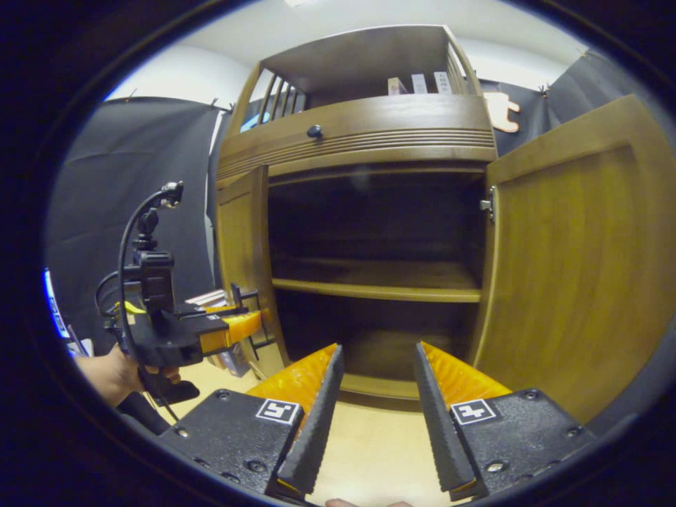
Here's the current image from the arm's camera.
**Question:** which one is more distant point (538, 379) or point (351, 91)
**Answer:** point (351, 91)

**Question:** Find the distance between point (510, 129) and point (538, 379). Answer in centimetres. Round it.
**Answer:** 103 centimetres

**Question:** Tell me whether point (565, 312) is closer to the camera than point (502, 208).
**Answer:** yes

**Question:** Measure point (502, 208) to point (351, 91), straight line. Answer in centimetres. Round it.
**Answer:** 78 centimetres

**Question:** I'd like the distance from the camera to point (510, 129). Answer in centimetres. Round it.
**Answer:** 60 centimetres

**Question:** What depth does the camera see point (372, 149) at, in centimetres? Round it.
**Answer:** 29 centimetres

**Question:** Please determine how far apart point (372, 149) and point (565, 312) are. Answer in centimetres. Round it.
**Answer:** 32 centimetres

